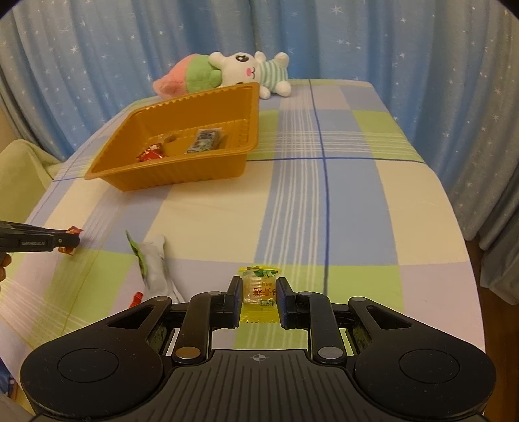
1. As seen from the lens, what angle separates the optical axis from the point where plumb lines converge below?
43°
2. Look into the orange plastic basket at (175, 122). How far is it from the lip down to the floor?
6.6 centimeters
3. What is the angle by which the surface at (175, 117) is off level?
79°
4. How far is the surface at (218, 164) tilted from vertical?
20°
